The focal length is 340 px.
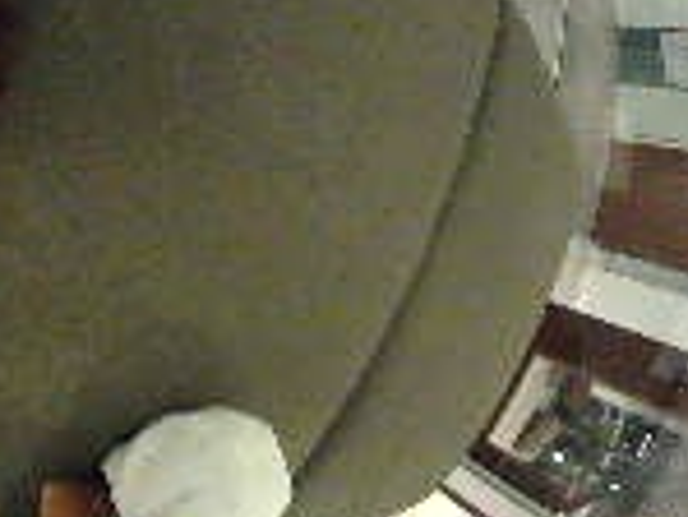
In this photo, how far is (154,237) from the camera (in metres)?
0.142

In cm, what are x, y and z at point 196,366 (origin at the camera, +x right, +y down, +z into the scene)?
(-7.9, 6.4, 18.1)

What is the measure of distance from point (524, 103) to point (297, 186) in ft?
1.105

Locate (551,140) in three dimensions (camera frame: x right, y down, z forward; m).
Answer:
(0.320, -0.158, 0.479)

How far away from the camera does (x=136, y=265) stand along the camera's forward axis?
0.458 ft

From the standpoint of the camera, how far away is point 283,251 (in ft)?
0.643

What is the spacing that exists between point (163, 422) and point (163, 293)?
2.40 inches

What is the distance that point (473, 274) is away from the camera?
0.382 metres

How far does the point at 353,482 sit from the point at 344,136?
14.95 inches

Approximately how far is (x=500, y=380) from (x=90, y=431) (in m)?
0.674

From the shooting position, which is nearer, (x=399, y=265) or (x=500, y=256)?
(x=399, y=265)

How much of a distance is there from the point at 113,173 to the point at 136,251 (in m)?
0.038

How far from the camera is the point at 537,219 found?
50.2 cm

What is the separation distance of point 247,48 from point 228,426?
0.578ft

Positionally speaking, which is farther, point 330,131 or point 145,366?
point 330,131

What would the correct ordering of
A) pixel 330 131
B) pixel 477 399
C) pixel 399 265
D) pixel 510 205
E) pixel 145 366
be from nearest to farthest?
pixel 145 366 < pixel 330 131 < pixel 399 265 < pixel 510 205 < pixel 477 399

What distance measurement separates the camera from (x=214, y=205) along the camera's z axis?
158 millimetres

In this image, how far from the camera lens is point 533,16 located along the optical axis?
2.076 m

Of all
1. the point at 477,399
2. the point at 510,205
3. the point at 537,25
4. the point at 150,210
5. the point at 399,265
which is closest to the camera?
the point at 150,210

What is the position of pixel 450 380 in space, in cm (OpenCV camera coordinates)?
(13.9, 15.5, 44.4)

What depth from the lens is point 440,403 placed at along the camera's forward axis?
456 millimetres

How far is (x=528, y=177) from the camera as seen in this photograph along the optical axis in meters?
0.433

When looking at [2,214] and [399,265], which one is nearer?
[2,214]
